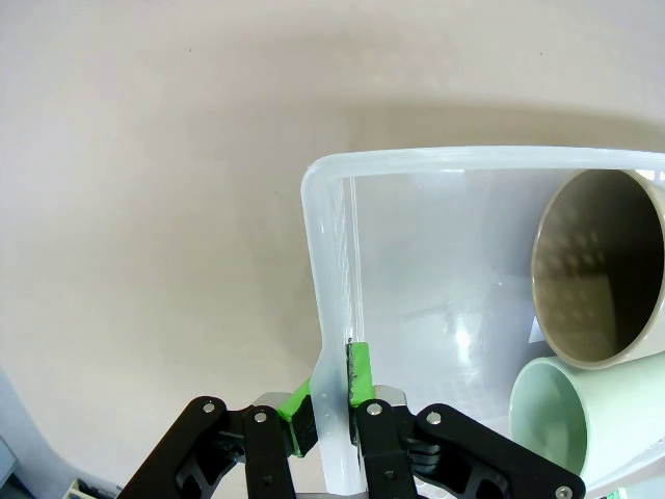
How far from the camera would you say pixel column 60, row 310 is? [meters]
0.251 m
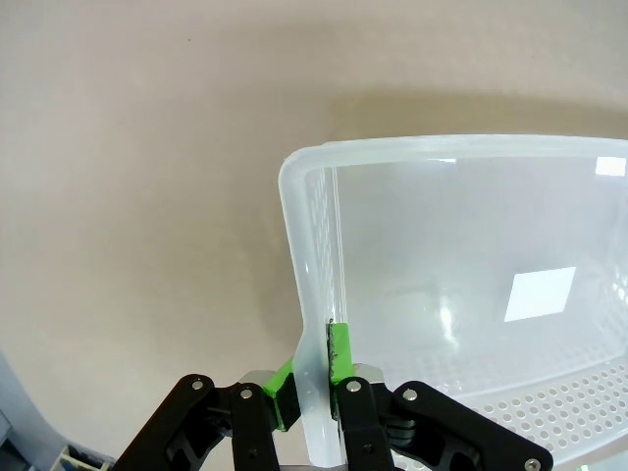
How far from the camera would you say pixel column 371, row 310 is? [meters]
0.216 m
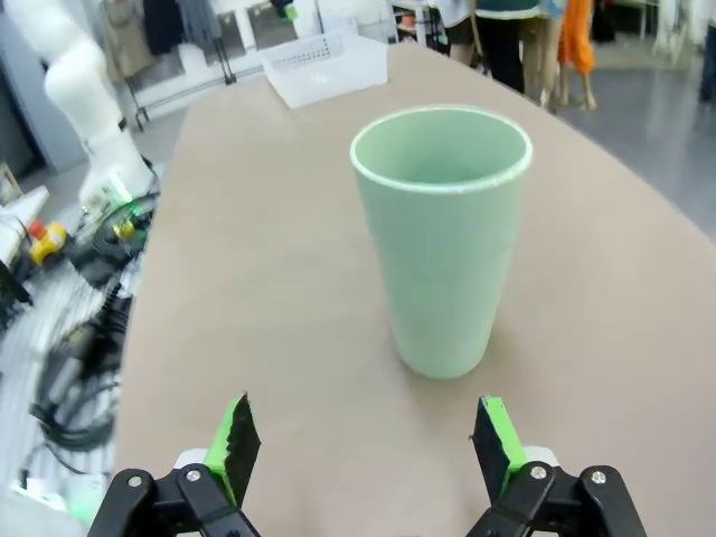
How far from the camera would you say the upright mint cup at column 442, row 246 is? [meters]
0.174 m
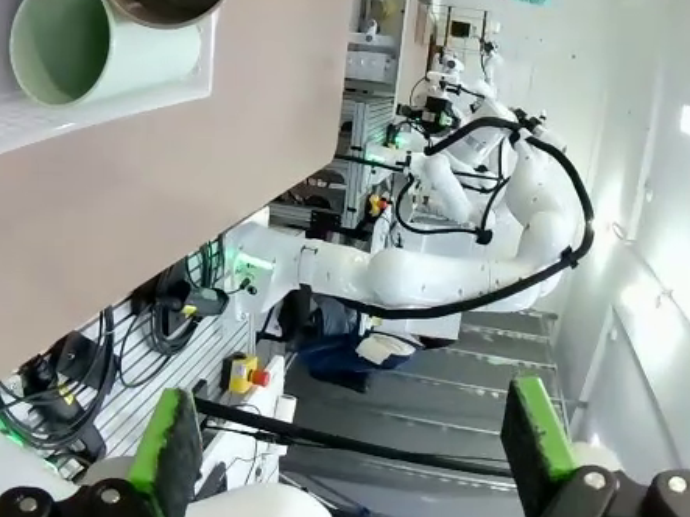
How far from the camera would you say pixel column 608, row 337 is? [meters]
3.754 m
